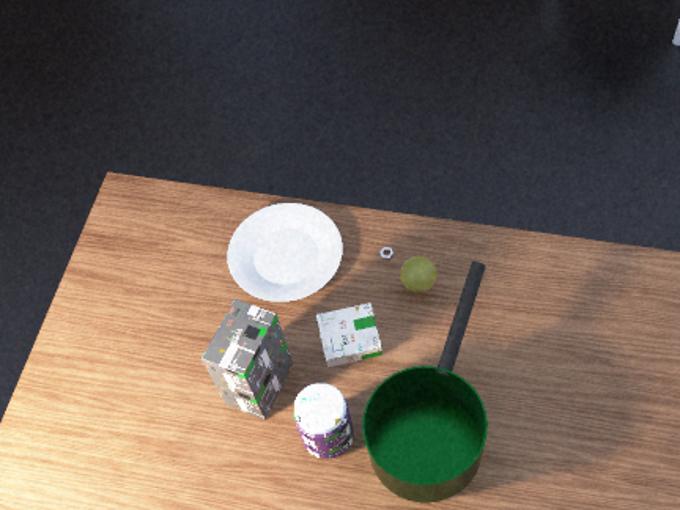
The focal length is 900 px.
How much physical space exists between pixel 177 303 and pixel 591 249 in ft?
2.197

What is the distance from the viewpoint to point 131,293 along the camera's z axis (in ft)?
4.825

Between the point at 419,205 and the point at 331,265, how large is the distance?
85.5 cm

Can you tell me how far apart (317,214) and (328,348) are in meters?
0.250

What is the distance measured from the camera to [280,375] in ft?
4.393

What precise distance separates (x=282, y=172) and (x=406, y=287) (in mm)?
1019

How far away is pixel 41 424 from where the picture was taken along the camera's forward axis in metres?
1.368

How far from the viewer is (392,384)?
127.1 cm

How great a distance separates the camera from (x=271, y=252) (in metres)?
1.482

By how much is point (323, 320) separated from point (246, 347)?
19.7 centimetres

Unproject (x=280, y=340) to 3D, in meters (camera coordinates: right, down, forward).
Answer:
(-0.084, 0.122, 1.289)

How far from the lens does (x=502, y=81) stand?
2.445 meters

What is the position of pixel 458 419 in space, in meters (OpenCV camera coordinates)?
(0.173, 0.241, 1.304)

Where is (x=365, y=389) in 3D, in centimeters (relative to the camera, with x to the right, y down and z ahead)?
(3.9, 20.2, 134.6)

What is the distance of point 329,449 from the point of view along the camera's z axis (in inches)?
49.46

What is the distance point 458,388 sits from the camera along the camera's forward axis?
126.7cm

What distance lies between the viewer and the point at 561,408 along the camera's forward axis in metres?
1.301
